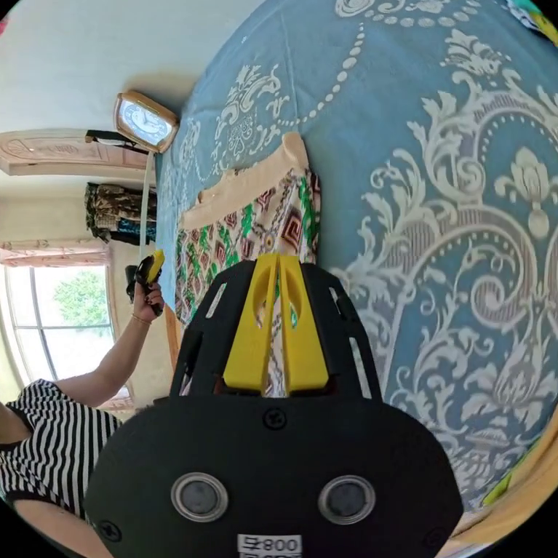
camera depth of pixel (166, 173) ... 98.4 cm
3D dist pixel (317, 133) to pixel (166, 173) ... 113.5 cm
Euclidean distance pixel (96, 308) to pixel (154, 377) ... 171.1 cm
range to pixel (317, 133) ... 21.8 cm
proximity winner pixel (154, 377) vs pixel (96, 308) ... pixel (96, 308)
